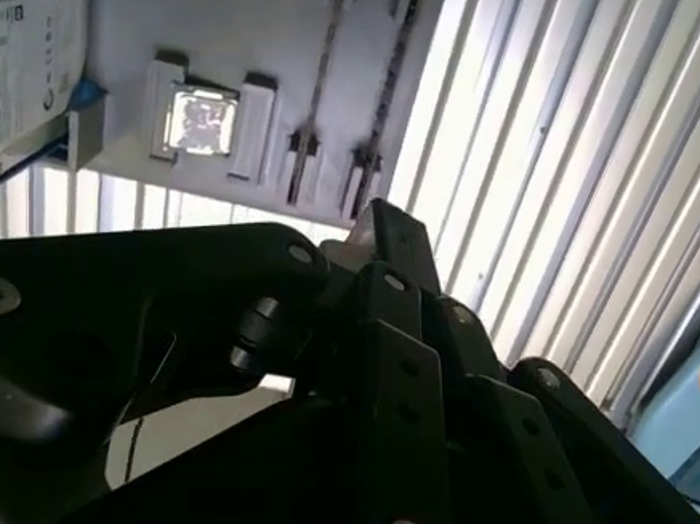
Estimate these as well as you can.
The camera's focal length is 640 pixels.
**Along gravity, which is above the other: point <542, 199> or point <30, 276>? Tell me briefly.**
Point <30, 276> is higher.

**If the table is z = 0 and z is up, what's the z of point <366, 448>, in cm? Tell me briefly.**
It's 28.8 centimeters up.

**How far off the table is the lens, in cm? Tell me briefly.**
It's 34.1 centimeters up.

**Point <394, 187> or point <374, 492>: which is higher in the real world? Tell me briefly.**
Point <374, 492> is higher.

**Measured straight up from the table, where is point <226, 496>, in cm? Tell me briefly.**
Its height is 29.3 centimeters.

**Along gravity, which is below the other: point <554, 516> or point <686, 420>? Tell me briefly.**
Point <686, 420> is lower.

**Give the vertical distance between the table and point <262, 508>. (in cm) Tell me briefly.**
It's 29.4 centimeters up.

